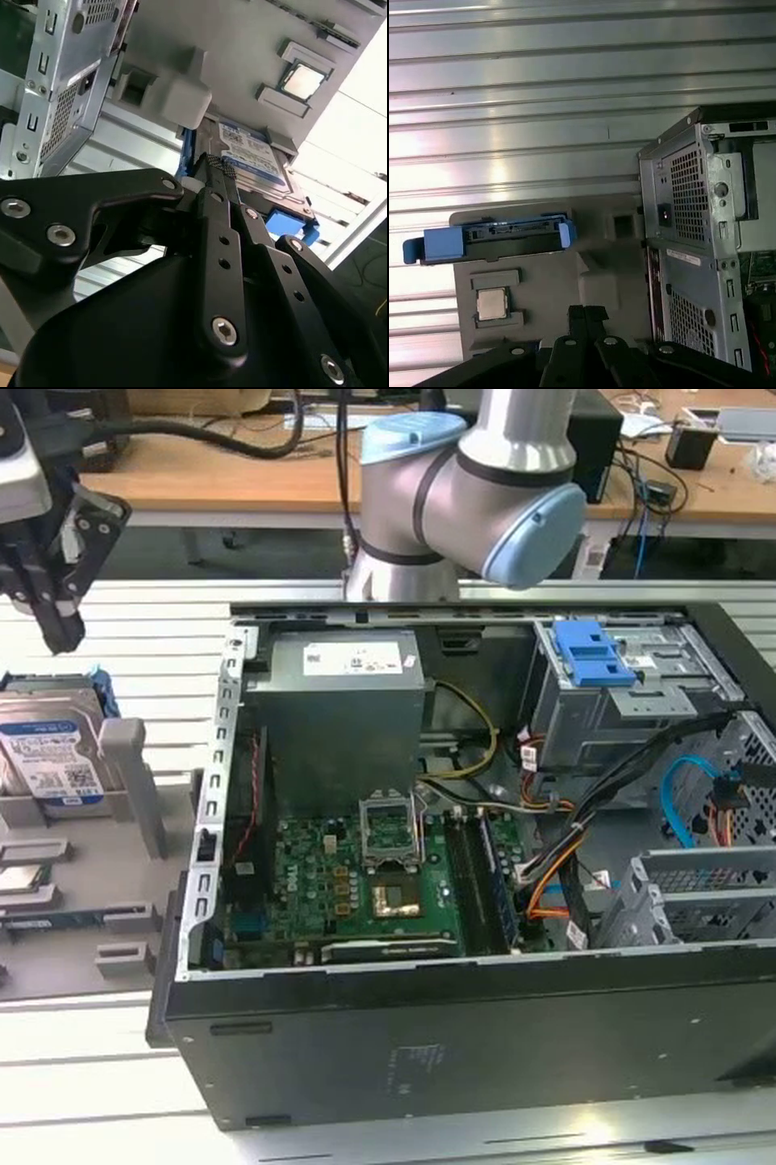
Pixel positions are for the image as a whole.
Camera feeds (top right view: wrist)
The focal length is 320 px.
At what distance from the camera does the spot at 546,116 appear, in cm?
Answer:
It's roughly 38.4 cm from the lens.
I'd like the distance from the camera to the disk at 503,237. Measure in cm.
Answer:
It's about 21.9 cm away.
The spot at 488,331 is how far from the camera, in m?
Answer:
The spot at 488,331 sits about 0.353 m away.
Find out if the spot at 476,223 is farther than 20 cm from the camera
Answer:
Yes
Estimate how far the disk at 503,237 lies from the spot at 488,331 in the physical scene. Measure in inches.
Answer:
Looks like 7.5 in.
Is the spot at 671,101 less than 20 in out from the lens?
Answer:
Yes
